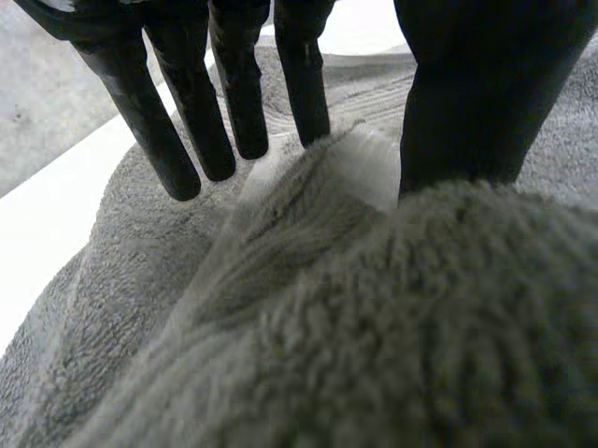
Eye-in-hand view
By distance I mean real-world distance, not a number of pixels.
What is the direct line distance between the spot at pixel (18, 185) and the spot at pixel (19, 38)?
Straight line: 22 cm.
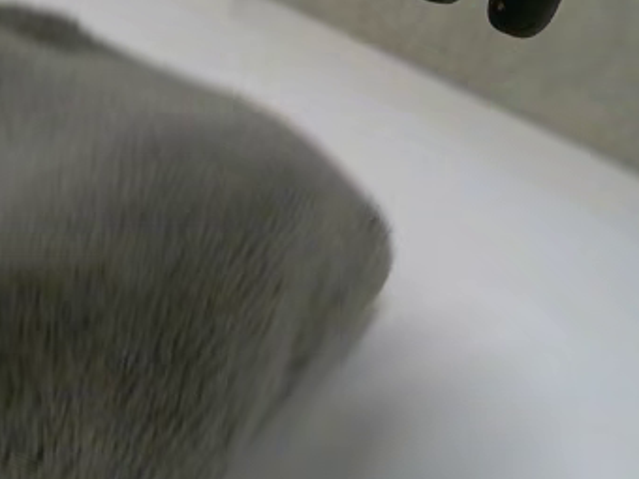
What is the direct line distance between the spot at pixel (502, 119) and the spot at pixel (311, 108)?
Straight line: 21 cm.
